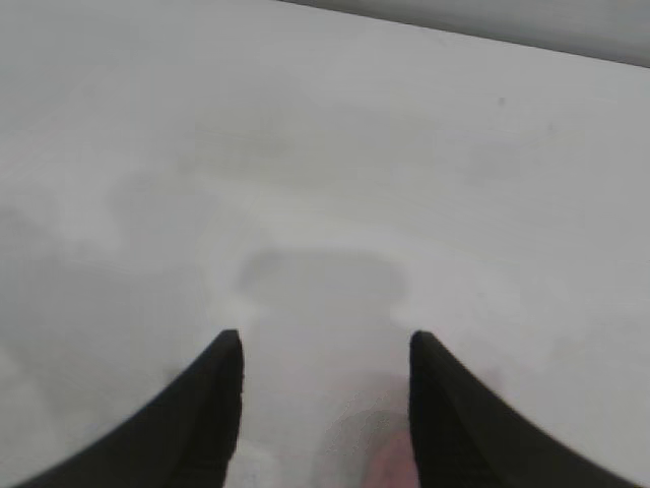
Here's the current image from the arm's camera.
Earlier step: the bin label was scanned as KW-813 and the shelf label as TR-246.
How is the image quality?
The image is soft and slightly blurry, with dull lighting and faint shadows.
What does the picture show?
Two dark gripper fingers hover over a pale, mostly bare surface, with a pinkish-red object partly visible behind the right finger at the bottom edge.
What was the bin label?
KW-813
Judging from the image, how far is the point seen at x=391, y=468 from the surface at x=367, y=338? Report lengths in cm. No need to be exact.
Roughly 6 cm.
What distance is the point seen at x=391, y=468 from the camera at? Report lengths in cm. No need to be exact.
25 cm.
